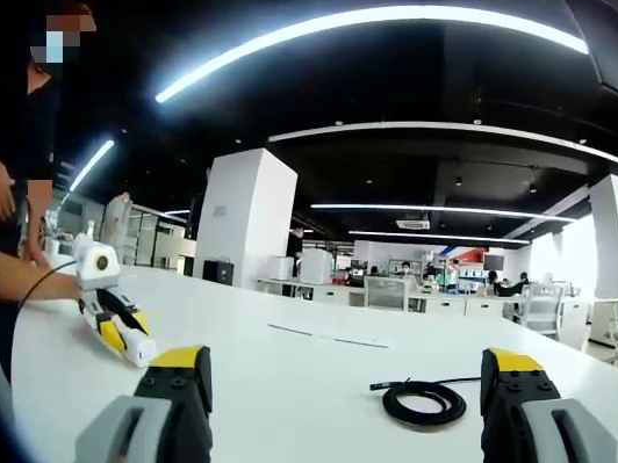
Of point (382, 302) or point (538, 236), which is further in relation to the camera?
point (538, 236)

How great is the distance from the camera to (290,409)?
0.200 meters

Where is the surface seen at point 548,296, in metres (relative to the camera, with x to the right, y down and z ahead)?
(2.153, 0.567, 1.365)

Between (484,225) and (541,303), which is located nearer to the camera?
(541,303)

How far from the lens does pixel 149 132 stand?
3.256 m

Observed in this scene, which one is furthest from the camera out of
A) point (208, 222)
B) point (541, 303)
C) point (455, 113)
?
point (208, 222)

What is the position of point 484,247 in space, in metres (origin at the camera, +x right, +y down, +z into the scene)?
(4.358, 0.354, 4.989)

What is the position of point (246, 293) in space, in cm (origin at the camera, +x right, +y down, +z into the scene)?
(-33.3, 31.6, 123.7)

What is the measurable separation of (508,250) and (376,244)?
141.46 inches

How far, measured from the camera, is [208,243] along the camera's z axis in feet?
11.178

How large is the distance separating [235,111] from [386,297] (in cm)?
296.9

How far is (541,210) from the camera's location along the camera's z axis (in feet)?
12.188

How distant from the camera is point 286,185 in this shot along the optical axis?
12.808 feet

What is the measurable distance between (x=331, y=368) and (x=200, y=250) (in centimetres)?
354.8

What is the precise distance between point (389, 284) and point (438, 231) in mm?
3900

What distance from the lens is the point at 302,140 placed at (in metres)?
3.492

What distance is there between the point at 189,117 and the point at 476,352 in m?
3.920

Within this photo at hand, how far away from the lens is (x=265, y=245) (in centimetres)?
345.8

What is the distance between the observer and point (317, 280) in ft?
8.768

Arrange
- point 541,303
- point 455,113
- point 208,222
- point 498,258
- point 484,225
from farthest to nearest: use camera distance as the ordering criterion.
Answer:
point 484,225
point 498,258
point 208,222
point 455,113
point 541,303

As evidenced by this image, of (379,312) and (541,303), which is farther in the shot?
(541,303)

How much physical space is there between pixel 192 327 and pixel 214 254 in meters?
3.068

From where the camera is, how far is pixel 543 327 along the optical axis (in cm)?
135.9
